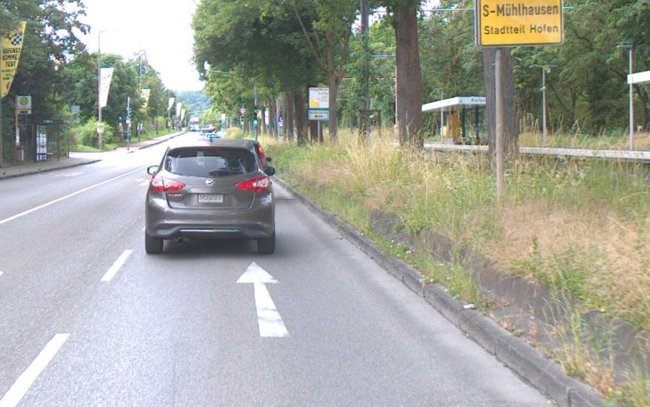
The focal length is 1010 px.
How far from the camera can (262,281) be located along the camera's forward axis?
11.2 metres

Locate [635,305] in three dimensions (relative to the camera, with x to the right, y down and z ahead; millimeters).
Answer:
(1882, 585, 6407)

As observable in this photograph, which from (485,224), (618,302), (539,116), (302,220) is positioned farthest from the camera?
(539,116)

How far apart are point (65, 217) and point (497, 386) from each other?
13.9 metres

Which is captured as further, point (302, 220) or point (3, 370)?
point (302, 220)

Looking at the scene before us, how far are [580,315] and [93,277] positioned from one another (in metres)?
6.66

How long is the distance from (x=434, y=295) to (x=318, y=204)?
12.1 metres

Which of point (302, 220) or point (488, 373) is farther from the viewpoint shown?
point (302, 220)

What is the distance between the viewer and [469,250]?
34.7 ft

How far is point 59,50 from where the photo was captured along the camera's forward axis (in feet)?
193

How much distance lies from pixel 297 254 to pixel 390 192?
2475 mm

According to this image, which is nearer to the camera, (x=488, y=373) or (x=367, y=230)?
(x=488, y=373)

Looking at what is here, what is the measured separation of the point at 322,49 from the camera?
41817 mm

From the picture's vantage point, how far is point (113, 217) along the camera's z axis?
19379 mm

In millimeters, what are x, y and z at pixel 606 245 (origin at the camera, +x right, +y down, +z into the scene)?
(1874, 258, 7005)

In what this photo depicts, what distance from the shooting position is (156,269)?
40.0 feet

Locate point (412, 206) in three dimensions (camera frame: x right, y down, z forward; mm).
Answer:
(1206, 27, 14349)

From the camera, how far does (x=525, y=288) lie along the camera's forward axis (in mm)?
8563

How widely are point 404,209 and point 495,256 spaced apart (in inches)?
190

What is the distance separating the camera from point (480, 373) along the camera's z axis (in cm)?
696

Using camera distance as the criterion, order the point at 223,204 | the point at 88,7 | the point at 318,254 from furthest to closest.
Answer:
the point at 88,7 → the point at 318,254 → the point at 223,204

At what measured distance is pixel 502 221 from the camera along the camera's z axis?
1008cm

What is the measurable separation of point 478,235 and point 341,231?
7039 millimetres
